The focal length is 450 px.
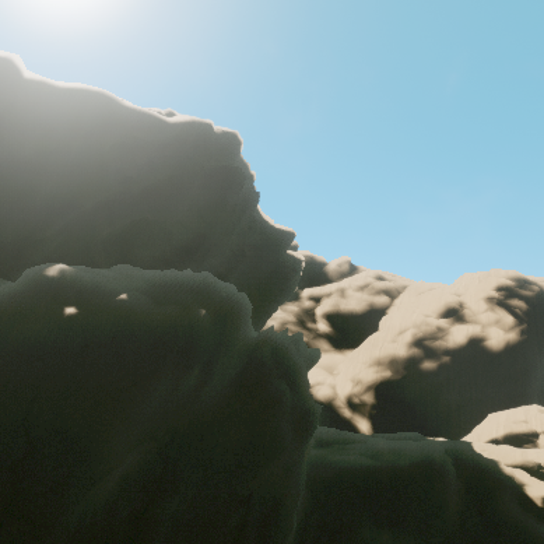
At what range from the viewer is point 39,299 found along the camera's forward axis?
1340 cm

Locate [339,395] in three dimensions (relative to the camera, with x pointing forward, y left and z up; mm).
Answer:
(78903, -10775, -19564)

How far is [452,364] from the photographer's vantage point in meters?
75.8

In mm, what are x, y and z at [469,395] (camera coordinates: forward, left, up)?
(74929, -30186, -18204)

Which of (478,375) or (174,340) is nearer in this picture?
(174,340)

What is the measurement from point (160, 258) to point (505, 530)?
25.2 meters

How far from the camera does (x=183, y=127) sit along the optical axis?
124ft

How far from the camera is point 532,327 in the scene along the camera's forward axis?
79920 millimetres

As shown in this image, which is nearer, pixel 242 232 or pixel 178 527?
pixel 178 527

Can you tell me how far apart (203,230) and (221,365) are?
22.9 metres

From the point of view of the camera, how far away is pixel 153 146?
114ft

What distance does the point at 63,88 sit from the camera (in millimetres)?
31904

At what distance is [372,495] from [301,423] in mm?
4592

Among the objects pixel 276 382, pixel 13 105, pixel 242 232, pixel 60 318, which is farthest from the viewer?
pixel 242 232

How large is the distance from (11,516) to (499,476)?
823 inches

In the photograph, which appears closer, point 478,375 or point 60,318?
point 60,318

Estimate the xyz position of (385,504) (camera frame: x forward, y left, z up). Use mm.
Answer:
(19883, -4435, -9044)

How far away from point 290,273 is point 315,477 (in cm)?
3693

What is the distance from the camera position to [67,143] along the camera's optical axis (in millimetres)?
30934

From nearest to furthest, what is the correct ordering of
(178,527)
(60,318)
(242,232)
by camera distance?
(60,318)
(178,527)
(242,232)

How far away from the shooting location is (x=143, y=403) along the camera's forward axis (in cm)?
1392

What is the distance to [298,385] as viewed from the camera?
1948 centimetres

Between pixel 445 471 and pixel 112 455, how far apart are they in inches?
564
